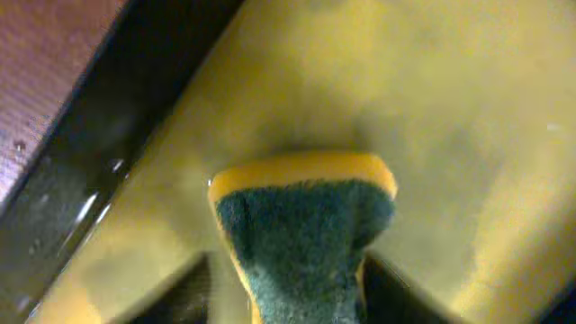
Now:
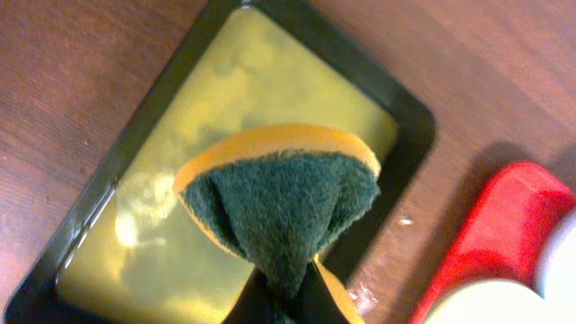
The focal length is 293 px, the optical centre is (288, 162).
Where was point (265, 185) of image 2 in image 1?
moved
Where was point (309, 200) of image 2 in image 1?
moved
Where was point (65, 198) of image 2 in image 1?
out of view
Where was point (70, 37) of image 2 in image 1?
out of view
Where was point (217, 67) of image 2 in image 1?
out of view
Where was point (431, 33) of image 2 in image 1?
out of view
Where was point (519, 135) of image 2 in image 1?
out of view
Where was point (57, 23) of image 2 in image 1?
out of view
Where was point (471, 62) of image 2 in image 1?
out of view
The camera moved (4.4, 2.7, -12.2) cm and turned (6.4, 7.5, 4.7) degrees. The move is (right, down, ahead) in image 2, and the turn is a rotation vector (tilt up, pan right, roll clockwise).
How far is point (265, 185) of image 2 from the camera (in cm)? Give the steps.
In image 1: it moved, so can't triangulate
Depth: about 7.0 cm
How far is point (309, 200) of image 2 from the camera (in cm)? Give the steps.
In image 1: it moved, so can't triangulate
Depth: about 7.0 cm
